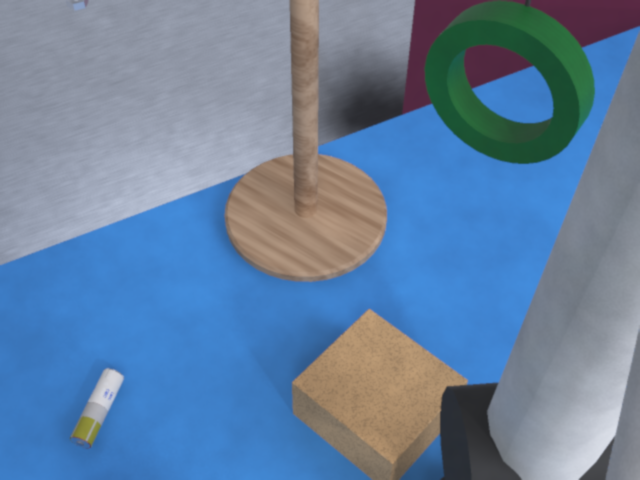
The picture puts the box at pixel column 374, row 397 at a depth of 66.3 centimetres.
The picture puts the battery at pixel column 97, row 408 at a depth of 69.5 centimetres.
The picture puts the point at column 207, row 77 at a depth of 215.8 centimetres.
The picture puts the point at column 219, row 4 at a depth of 234.9 centimetres.
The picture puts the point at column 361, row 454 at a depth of 66.1 centimetres.
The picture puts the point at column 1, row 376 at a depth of 73.3 centimetres.
